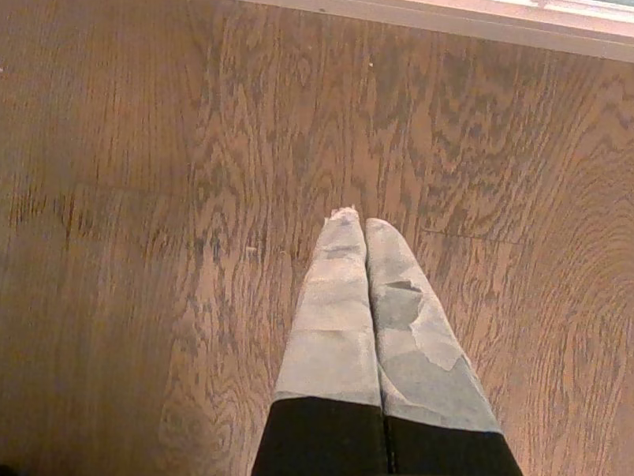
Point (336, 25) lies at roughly 0.572 metres from the camera.
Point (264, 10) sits 0.571 metres from the camera.
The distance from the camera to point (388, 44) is 0.573 metres.
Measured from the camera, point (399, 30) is 0.573 metres away.
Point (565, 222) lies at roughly 0.588 metres from the camera.
